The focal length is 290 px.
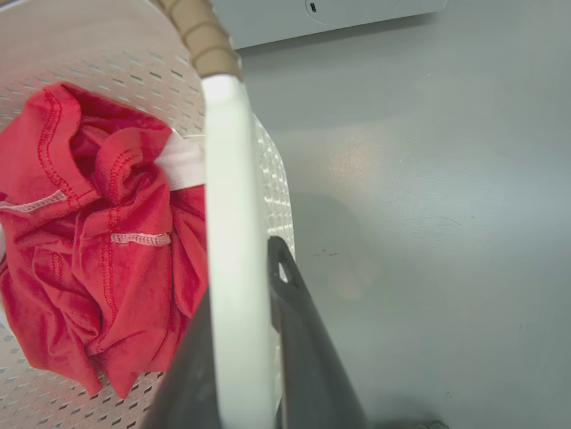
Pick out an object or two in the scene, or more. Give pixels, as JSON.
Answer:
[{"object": "grey floor", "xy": [453, 178]}]

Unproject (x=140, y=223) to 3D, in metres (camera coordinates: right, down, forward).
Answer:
(-0.090, 0.005, 0.175)

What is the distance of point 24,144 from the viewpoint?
0.150m

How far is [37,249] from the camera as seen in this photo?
17.6 cm

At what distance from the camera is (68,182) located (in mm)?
158

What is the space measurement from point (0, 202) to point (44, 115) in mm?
64

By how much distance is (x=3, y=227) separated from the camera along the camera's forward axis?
170mm

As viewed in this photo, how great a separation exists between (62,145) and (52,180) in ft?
0.068

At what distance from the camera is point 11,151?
6.03 inches

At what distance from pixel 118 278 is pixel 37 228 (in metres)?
0.064

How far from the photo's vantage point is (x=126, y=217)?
0.170 meters

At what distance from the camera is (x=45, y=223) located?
0.573ft

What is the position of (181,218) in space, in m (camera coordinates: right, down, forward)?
(-0.070, 0.003, 0.191)

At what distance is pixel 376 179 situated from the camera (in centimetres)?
33.5
